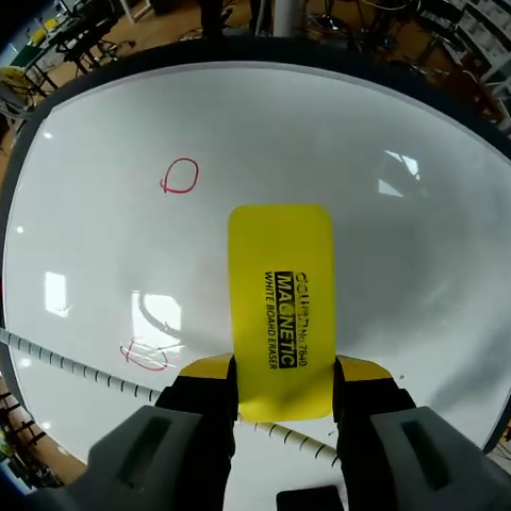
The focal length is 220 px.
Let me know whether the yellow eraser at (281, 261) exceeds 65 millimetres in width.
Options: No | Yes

No

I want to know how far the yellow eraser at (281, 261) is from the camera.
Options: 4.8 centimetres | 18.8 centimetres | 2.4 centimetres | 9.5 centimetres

9.5 centimetres

